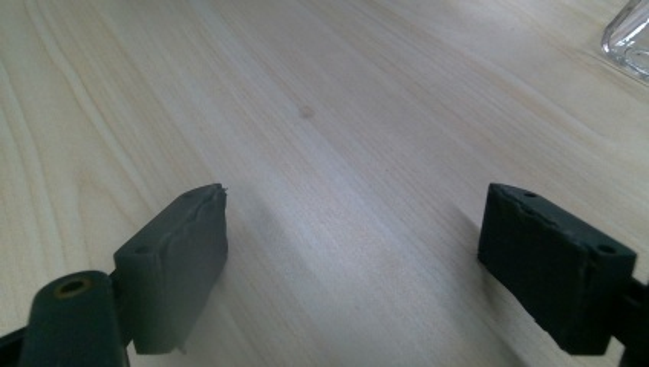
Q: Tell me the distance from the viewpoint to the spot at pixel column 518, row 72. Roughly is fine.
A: About 0.14 m.
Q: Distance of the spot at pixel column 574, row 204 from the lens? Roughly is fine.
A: About 0.11 m from the camera.
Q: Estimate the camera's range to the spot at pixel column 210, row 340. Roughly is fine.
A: About 0.09 m from the camera.
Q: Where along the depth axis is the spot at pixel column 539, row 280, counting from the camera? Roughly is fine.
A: The depth is 0.06 m.
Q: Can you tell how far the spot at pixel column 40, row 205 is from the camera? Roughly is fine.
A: The depth is 0.11 m.
